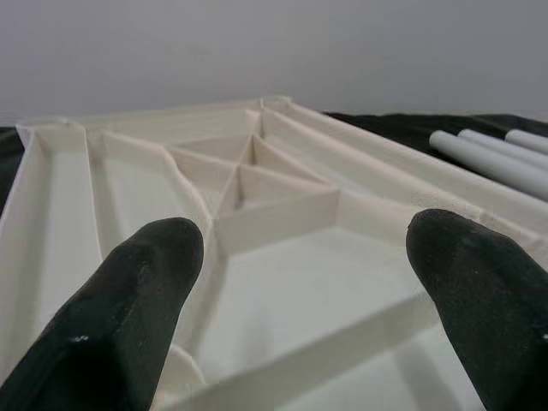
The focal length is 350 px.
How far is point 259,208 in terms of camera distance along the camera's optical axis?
0.801ft

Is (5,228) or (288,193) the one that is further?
(288,193)

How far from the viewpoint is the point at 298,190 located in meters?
0.292

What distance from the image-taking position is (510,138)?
465mm

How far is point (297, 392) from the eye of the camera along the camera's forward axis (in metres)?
0.135

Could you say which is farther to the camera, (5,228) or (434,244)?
(5,228)

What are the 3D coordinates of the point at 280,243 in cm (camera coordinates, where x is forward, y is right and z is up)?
(24.5, 0.2, -2.7)

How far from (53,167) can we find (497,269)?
1.219 ft

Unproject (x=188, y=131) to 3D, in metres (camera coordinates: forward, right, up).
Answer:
(0.452, -0.116, 0.096)

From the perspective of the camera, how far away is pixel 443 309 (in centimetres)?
8.4

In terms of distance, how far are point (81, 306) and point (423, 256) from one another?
8.0cm

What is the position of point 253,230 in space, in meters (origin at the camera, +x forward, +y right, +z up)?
(0.244, -0.017, -0.018)

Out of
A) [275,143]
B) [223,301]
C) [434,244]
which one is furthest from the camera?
[275,143]

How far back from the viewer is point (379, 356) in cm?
14.9

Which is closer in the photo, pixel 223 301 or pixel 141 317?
pixel 141 317

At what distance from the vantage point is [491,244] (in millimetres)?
71

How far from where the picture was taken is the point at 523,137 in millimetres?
450

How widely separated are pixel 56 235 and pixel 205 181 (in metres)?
0.126

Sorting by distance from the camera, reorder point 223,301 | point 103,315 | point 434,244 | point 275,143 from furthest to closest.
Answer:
point 275,143 > point 223,301 > point 434,244 > point 103,315

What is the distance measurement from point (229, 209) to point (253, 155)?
0.387 feet

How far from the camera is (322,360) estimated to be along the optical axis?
0.471 feet

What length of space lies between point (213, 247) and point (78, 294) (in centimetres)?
16.2

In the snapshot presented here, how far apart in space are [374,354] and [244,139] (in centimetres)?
28.8
